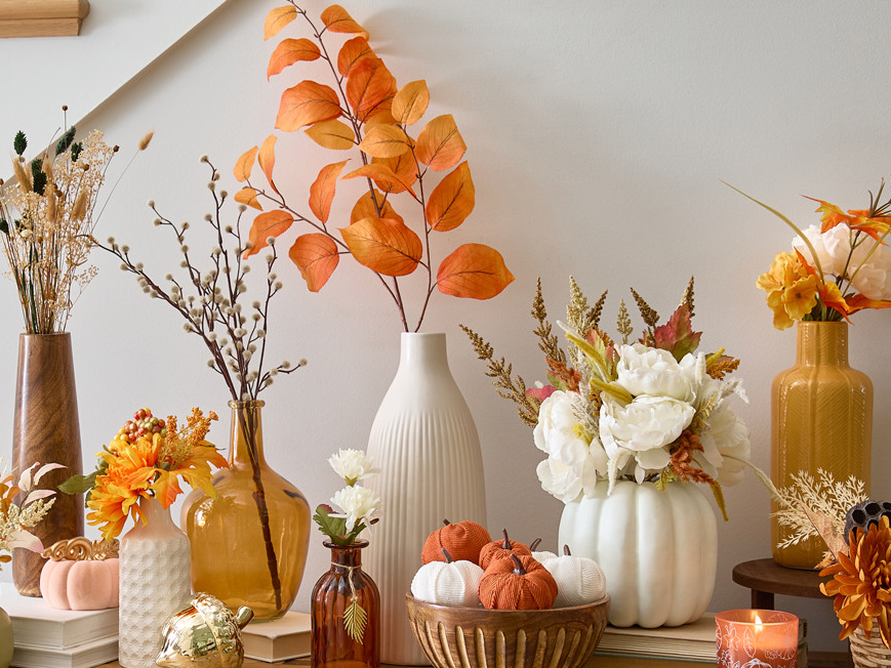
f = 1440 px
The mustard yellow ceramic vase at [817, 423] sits 144 centimeters from the camera.
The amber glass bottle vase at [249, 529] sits 147 centimeters from the camera.
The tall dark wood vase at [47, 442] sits 150 centimeters from the camera.
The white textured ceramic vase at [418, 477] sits 144 centimeters from the camera.
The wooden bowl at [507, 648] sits 127 centimeters from the camera.
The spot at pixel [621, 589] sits 137 centimeters from the camera.
